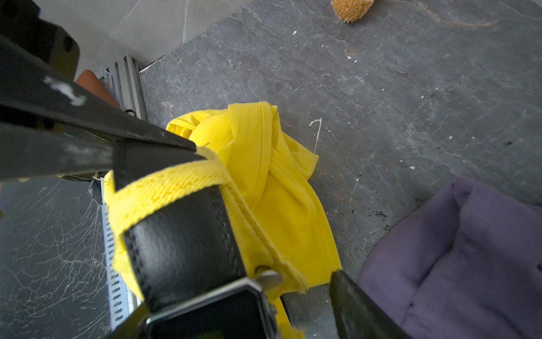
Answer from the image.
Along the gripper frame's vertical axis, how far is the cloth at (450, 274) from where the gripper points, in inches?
Down: 4.5 inches.

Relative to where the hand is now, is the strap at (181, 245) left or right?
Left.

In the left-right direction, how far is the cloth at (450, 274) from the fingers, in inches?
Right: 8.7 inches.

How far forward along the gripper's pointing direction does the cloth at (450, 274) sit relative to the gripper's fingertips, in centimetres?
8.8 centimetres.

